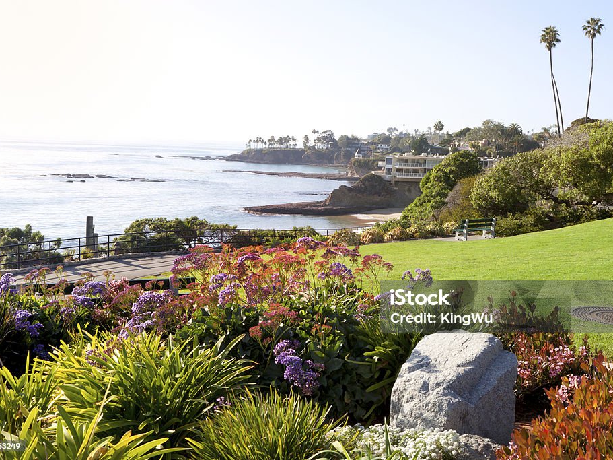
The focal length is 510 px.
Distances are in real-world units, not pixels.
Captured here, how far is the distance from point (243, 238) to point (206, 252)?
20.6m

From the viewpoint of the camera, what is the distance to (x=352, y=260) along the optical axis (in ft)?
20.6

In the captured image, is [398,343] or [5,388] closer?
[5,388]

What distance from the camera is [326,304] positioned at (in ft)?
18.8

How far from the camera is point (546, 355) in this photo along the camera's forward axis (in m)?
5.08

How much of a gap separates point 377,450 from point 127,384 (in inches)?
73.6

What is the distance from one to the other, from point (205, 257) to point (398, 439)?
3.55 meters

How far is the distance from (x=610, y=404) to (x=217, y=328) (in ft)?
11.9

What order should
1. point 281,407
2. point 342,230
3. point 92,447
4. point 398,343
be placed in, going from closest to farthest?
1. point 92,447
2. point 281,407
3. point 398,343
4. point 342,230

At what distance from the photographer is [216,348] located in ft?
15.4

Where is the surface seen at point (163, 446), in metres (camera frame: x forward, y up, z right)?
(3.65, -1.53, -1.01)

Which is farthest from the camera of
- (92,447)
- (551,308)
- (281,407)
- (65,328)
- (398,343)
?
(551,308)

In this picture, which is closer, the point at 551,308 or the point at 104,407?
the point at 104,407

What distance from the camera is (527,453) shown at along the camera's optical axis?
2681 millimetres

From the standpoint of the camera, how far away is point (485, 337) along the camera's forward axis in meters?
4.52

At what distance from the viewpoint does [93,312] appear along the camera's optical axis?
6946 millimetres

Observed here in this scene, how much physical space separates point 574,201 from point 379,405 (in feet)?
93.1

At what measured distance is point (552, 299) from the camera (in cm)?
959

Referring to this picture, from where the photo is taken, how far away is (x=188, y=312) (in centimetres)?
603

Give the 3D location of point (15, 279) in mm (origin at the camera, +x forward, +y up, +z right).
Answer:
(15288, -1472, -8582)

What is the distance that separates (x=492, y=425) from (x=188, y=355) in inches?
101

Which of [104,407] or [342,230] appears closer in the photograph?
[104,407]

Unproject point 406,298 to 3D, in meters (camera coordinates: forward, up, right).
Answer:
(5.66, -0.75, 1.11)
